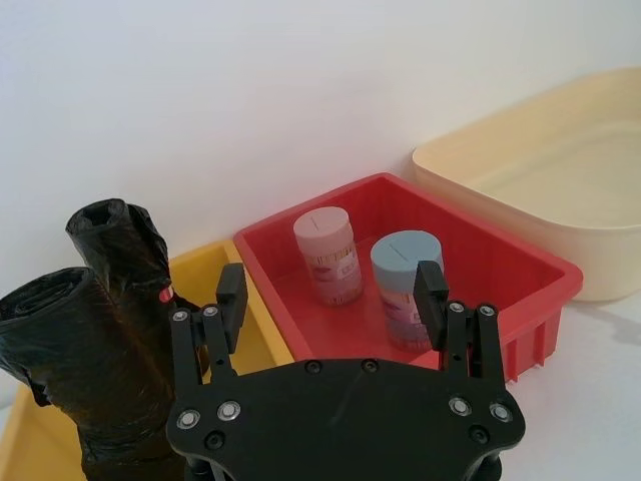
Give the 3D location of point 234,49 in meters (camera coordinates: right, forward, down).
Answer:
(-0.073, 0.340, -0.167)

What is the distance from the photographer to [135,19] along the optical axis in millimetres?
299

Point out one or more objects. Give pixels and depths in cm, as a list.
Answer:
- slimmer roll [120, 242]: 25.9 cm

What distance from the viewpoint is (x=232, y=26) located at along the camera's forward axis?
0.33 m

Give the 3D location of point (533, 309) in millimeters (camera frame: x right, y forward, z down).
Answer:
(133, 243, 42)

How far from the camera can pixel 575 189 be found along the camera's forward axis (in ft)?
1.56

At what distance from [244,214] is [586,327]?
0.31 meters

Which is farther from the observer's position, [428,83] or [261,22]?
[428,83]

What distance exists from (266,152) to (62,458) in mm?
298

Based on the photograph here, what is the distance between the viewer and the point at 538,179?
0.52m

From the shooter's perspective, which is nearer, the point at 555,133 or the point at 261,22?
the point at 261,22

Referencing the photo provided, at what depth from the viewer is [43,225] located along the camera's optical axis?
0.32m

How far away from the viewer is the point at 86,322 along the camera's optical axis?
0.19 m

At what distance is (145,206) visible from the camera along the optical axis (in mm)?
348

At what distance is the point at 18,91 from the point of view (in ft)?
0.93

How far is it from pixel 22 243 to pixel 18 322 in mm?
176

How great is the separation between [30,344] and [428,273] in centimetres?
18.2
